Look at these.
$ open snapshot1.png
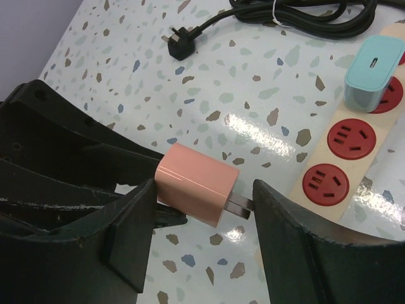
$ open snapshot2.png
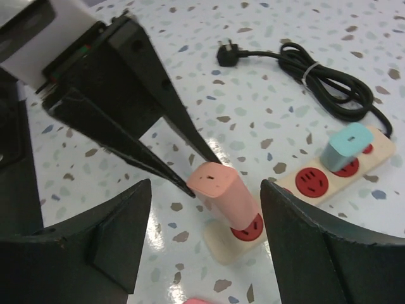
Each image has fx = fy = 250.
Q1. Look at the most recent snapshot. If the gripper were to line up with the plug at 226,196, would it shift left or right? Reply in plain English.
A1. To bring the tool in line with the plug at 226,196, nudge it right.

